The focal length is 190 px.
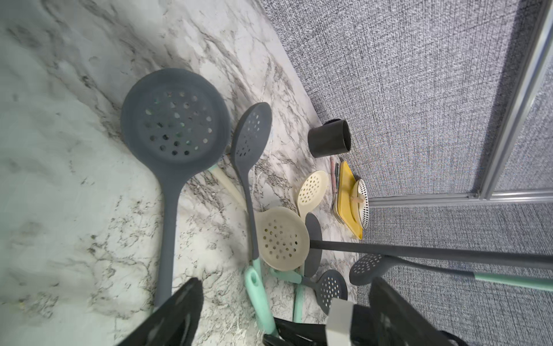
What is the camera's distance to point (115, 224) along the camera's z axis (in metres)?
0.171

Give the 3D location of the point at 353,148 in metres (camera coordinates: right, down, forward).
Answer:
(0.264, -0.097, 0.718)

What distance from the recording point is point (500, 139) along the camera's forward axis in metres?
0.531

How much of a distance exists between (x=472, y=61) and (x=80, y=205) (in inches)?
28.27

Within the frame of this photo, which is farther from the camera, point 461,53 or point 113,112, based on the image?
point 461,53

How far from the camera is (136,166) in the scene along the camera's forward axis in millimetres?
187

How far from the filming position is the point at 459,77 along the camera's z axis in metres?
0.474

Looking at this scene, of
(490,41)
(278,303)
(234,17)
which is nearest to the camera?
(234,17)

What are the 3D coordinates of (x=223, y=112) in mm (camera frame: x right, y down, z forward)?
(-68, -68, 222)

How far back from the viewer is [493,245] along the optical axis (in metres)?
0.688

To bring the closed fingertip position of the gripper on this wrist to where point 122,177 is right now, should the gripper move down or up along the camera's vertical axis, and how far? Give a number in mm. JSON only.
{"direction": "up", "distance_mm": 50}

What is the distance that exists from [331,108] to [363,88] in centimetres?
10.3

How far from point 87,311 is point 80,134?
131 mm

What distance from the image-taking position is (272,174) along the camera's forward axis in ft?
1.231

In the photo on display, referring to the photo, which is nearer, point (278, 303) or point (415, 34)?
point (278, 303)

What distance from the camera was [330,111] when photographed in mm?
612

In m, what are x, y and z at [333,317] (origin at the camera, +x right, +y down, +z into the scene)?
(0.044, 0.113, 0.165)

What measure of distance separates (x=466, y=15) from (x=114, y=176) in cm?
64.2

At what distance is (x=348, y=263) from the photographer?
71.0cm

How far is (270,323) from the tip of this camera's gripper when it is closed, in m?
0.166

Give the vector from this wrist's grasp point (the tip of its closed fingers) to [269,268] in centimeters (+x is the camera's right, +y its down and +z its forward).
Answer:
(-2.3, 10.2, 24.6)

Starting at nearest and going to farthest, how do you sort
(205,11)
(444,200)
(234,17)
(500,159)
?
1. (205,11)
2. (234,17)
3. (500,159)
4. (444,200)

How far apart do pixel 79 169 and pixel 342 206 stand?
664 millimetres

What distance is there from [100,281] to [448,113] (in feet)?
2.524

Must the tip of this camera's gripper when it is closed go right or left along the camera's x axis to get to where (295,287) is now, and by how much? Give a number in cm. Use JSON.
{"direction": "right", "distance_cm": 2.6}

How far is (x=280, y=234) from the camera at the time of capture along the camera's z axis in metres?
0.342

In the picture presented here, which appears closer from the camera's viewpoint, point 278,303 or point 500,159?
point 278,303
